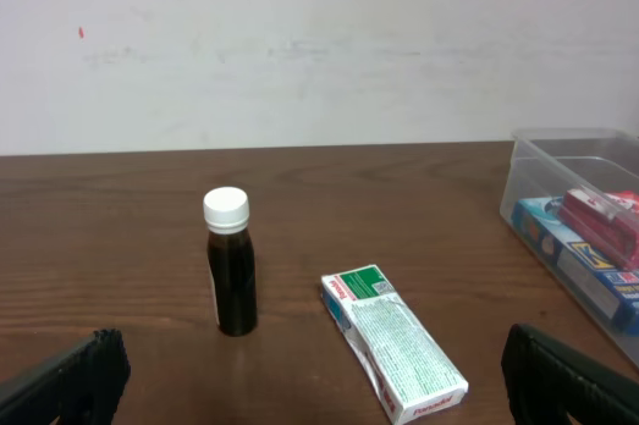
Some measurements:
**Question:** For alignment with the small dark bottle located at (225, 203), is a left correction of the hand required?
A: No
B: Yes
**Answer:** B

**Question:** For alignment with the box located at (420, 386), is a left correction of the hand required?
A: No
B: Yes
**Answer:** A

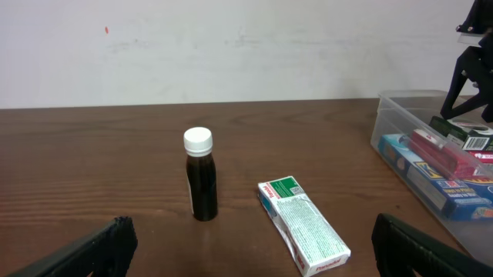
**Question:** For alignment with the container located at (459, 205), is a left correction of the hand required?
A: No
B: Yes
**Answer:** A

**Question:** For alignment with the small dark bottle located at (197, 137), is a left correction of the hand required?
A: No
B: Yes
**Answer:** B

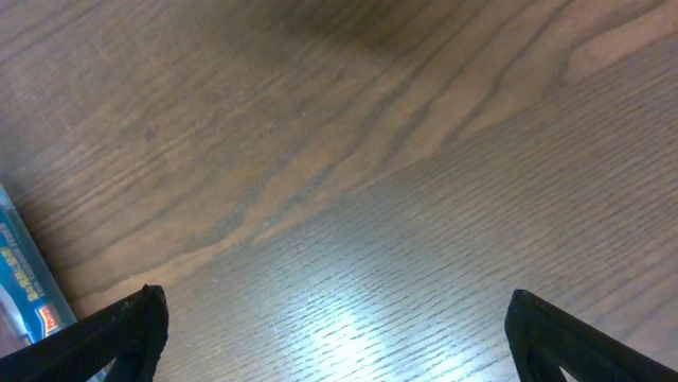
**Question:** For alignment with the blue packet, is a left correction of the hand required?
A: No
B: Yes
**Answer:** B

